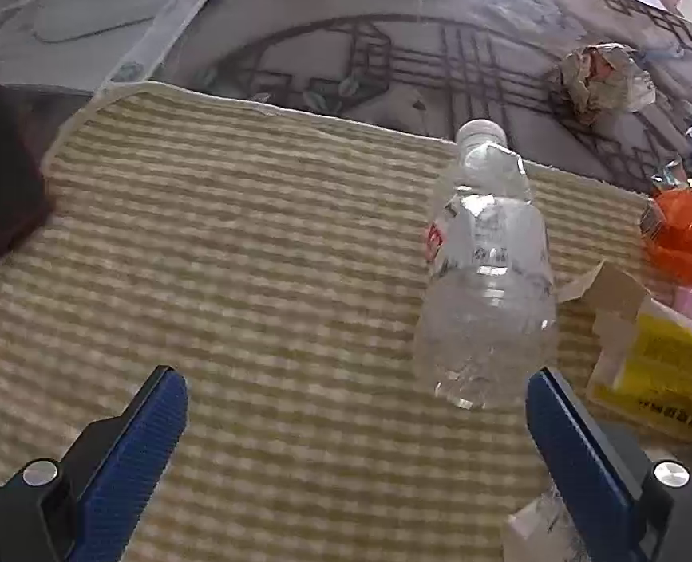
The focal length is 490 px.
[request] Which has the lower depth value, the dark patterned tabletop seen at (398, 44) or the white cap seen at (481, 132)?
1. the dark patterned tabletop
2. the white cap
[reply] 2.
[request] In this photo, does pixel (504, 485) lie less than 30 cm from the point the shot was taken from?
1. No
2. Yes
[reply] 2.
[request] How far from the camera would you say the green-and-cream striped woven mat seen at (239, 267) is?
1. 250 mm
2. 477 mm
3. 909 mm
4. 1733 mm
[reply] 1.
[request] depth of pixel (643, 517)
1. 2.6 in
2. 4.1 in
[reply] 1.
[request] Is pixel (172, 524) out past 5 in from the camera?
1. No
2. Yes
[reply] 2.
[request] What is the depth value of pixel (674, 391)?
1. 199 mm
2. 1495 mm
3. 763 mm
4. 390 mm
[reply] 1.
